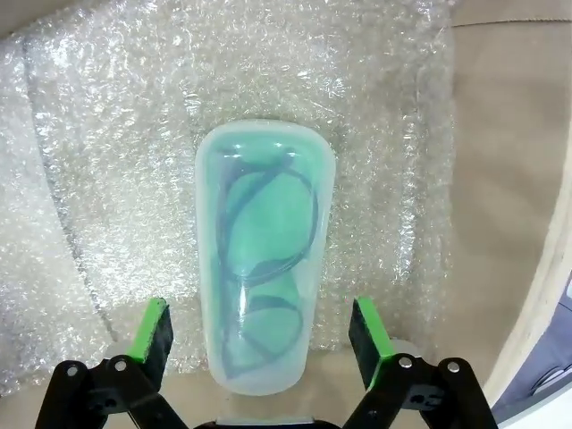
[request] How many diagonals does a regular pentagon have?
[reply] A regular pentagon has five diagonals.
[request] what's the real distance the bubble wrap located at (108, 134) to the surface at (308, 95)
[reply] Roughly 0.100 m
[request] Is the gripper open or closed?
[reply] The gripper is open, with its two fingers spread apart.
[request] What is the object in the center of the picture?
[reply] It is a translucent, green-tinted case with what looks like a dark looped cord or frame inside.
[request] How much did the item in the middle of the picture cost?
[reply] Can't tell from the photo.
